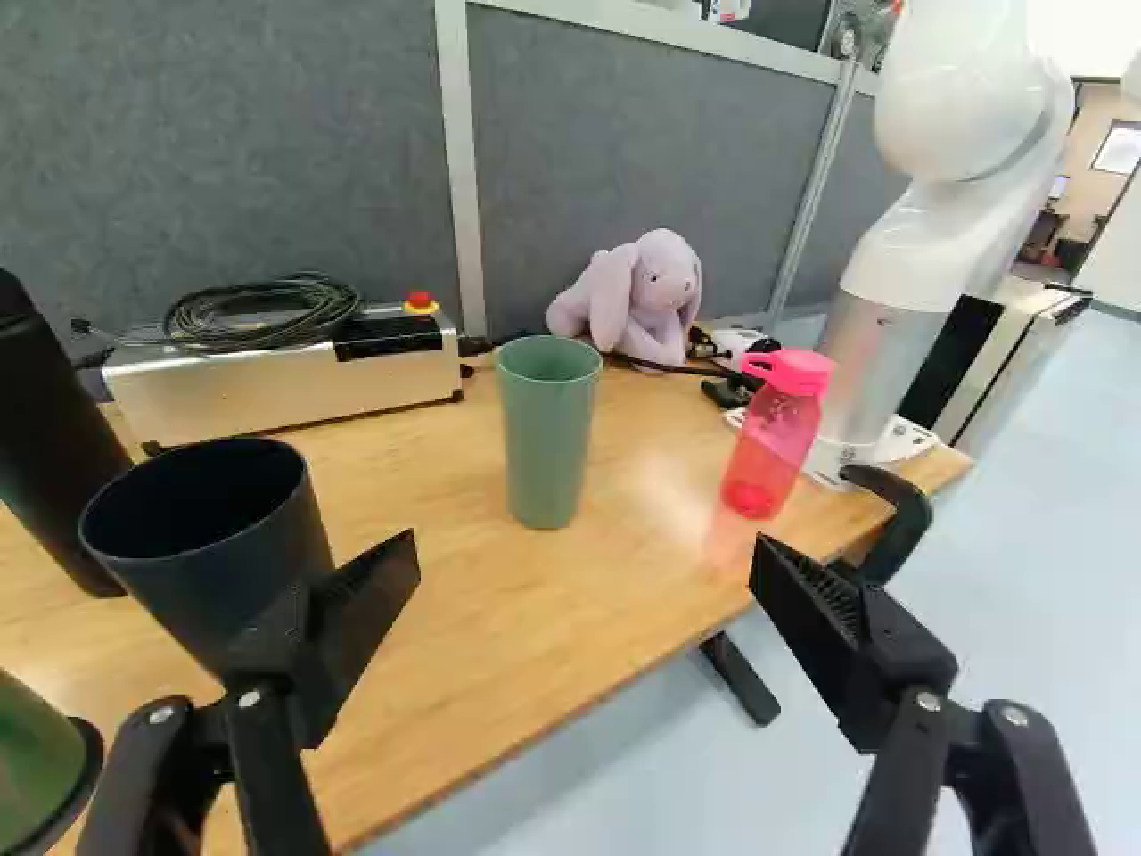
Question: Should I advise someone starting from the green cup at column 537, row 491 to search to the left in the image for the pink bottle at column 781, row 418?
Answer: No

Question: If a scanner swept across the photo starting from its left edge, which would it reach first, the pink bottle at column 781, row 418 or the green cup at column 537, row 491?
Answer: The green cup

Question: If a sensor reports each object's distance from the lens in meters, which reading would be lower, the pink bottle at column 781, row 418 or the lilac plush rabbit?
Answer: The pink bottle

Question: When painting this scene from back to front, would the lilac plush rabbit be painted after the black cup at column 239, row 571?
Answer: No

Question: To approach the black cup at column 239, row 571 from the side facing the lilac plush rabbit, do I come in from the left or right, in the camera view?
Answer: Right

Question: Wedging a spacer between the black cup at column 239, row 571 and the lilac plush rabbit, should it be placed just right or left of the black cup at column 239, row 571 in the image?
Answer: Right

